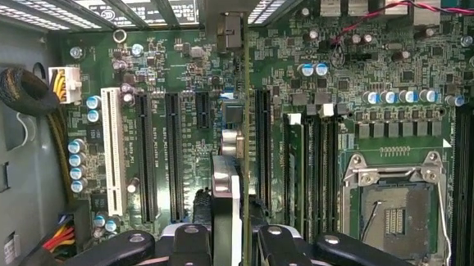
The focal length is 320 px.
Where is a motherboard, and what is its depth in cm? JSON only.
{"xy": [351, 136], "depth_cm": 22.8}
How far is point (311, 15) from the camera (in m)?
0.217
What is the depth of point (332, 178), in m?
0.228
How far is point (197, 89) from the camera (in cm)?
22.3
